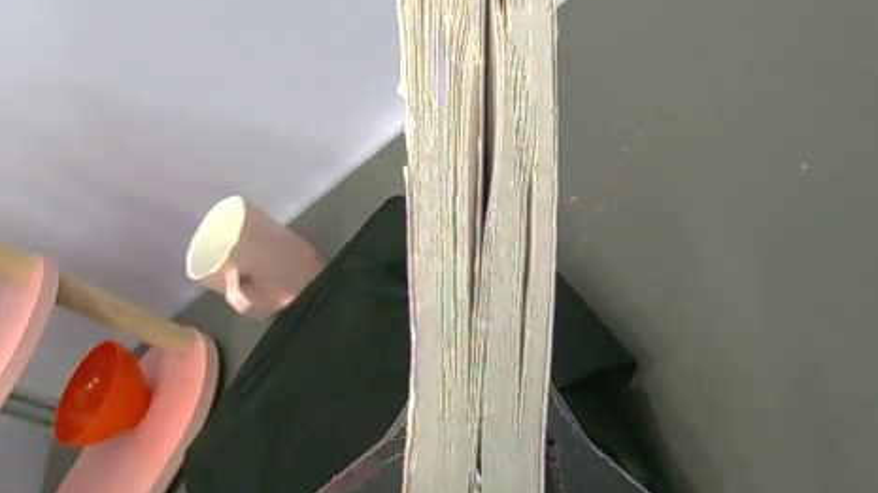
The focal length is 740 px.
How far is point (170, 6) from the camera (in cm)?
66.0
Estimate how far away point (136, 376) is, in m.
0.757
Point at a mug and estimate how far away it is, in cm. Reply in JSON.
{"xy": [244, 254], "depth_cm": 63.0}
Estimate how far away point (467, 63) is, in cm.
8.7
